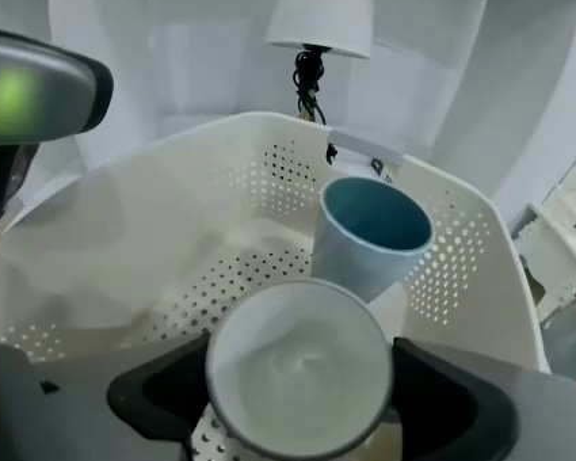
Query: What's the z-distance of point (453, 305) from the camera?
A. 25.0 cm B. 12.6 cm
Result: B. 12.6 cm
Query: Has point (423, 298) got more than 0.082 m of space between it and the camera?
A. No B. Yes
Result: B. Yes
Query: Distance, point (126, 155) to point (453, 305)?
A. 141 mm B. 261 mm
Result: B. 261 mm
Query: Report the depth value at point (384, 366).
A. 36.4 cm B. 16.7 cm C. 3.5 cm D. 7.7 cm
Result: D. 7.7 cm
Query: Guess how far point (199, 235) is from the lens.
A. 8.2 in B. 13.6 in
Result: A. 8.2 in
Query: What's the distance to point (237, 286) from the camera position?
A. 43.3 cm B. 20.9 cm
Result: B. 20.9 cm
